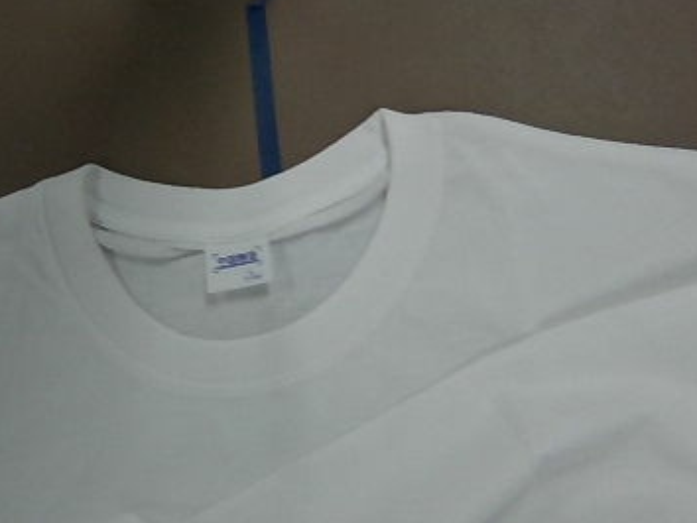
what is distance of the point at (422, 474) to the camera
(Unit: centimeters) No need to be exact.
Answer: About 40cm.
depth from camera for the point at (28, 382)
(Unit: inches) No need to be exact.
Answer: Roughly 17in.
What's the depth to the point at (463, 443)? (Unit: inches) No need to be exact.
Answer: Roughly 16in from the viewpoint.
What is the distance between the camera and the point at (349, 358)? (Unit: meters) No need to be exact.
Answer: 0.42m.
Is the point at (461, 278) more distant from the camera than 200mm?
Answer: yes
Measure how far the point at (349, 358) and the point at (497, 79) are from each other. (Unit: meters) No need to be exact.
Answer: My estimate is 0.16m.
